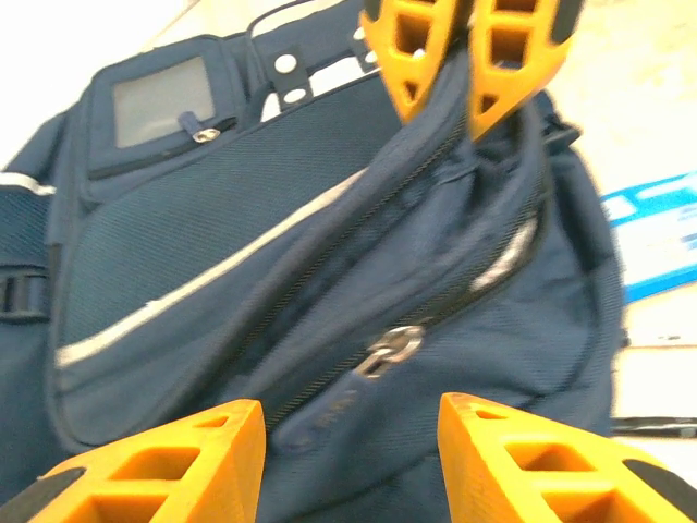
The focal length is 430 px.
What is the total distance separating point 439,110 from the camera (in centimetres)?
10.8

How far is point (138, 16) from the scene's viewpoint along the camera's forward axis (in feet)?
2.149

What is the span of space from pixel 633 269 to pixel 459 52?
210mm

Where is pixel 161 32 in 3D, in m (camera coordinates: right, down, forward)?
(-0.249, -0.312, 0.575)

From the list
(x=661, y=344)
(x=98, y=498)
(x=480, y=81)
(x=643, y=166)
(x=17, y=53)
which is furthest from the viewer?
(x=17, y=53)

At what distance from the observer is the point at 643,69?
384 millimetres

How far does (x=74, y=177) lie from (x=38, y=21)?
0.377 metres

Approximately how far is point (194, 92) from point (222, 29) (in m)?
0.273

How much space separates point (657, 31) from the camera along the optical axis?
1.373 ft

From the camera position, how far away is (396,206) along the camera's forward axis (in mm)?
124

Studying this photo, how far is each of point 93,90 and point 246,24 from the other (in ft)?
0.925

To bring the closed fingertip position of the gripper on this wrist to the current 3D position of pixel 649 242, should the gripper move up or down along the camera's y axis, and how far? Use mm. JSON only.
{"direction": "up", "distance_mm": 46}

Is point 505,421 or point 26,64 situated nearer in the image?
point 505,421

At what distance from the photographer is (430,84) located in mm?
113

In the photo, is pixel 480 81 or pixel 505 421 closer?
pixel 505 421

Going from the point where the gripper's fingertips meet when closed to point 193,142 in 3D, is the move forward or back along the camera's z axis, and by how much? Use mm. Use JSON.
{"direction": "forward", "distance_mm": 213}

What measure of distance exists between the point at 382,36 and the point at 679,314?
23.2 cm

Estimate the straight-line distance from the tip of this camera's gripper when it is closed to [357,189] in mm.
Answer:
61

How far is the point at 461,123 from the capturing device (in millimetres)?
110

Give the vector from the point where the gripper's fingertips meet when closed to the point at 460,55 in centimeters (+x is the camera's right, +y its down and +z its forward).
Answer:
(2.8, -8.8, 1.6)

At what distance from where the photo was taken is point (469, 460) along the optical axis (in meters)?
0.071

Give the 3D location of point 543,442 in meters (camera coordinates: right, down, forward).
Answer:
(0.033, 0.030, 0.071)

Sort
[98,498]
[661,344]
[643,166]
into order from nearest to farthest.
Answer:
[98,498]
[661,344]
[643,166]

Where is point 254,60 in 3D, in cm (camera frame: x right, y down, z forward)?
(-7.4, -16.5, 34.9)

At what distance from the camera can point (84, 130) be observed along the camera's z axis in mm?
317

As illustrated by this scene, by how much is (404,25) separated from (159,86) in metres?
0.294

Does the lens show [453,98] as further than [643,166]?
No
